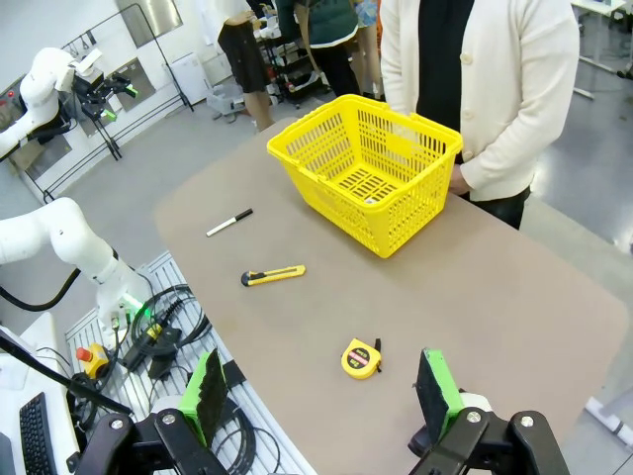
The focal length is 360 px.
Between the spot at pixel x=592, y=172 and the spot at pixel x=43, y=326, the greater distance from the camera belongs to the spot at pixel x=592, y=172.
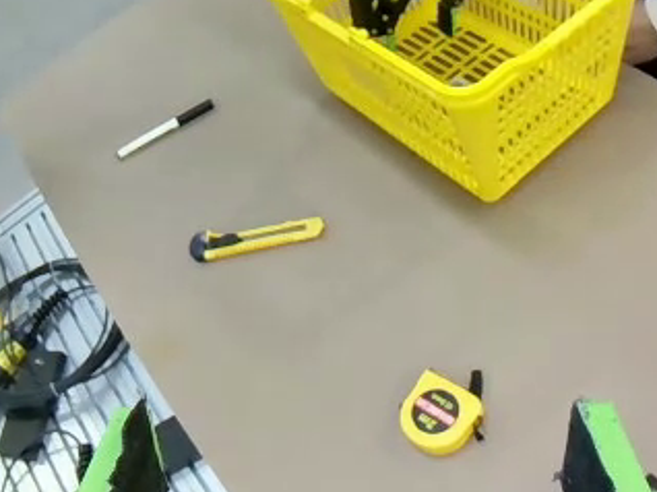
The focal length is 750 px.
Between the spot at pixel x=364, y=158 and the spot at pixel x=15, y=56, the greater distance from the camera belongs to the spot at pixel x=15, y=56.
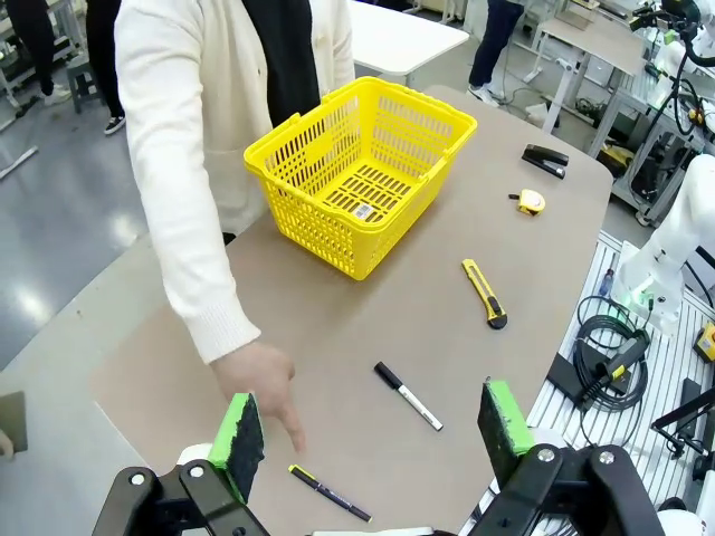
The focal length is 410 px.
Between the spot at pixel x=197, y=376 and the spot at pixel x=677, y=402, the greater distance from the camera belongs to the spot at pixel x=677, y=402.
